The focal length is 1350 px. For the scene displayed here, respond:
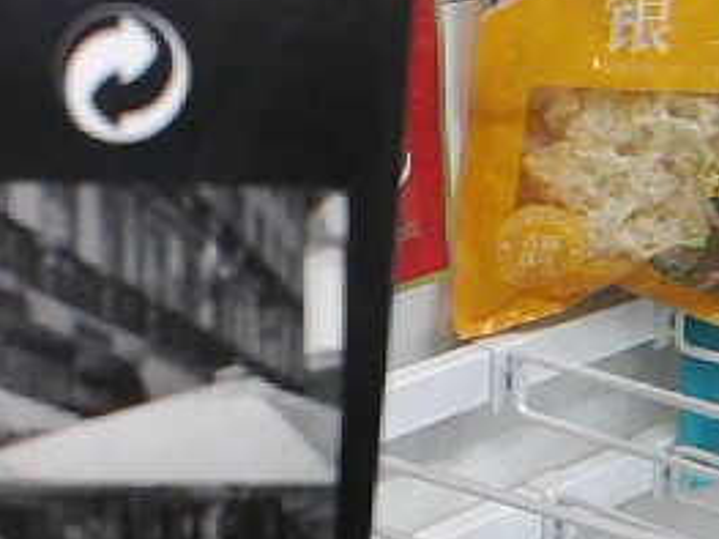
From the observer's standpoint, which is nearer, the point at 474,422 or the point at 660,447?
the point at 474,422

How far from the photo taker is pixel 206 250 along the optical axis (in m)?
0.077

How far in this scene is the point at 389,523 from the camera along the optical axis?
0.731 m

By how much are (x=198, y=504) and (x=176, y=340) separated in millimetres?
11

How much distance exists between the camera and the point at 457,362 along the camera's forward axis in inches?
28.21

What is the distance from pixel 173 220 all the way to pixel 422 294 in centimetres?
64.6

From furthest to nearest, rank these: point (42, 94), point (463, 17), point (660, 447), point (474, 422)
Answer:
point (660, 447) → point (474, 422) → point (463, 17) → point (42, 94)

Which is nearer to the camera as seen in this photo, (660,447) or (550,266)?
(550,266)

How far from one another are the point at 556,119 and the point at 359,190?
63.5cm

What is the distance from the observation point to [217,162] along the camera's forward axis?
75mm

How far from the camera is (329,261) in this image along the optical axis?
7.8 cm

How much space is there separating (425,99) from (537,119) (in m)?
0.096

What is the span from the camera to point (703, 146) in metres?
0.717

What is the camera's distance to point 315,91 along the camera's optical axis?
0.075 metres

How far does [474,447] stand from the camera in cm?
77.4

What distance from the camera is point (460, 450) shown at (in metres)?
0.768

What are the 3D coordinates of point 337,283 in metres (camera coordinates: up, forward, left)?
(-0.001, 0.079, 0.001)

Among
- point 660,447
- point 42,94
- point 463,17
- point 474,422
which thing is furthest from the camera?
point 660,447

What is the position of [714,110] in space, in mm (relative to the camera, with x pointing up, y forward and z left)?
(79, 713, -174)

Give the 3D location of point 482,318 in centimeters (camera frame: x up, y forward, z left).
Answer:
(-2.6, 72.8, -6.4)

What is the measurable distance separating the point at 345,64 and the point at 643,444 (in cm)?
80.2

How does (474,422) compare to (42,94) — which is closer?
(42,94)
